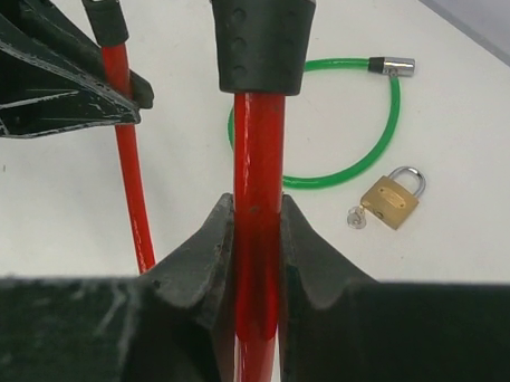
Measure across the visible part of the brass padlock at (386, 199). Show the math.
Physical size ≈ 4.7 cm
Edges: (372, 187), (406, 217)
Size in pixels = √((406 - 372)² + (217 - 187)²) = 45 px
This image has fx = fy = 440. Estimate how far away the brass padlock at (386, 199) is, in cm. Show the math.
Distance = focal length · physical size / size in pixels = 440 · 4.7 / 45 = 46.0 cm
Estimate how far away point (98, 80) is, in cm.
24.4
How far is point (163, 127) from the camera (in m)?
0.542
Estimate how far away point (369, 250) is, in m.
0.445
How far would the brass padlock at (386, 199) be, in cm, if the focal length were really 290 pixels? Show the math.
Distance = focal length · physical size / size in pixels = 290 · 4.7 / 45 = 30.3 cm
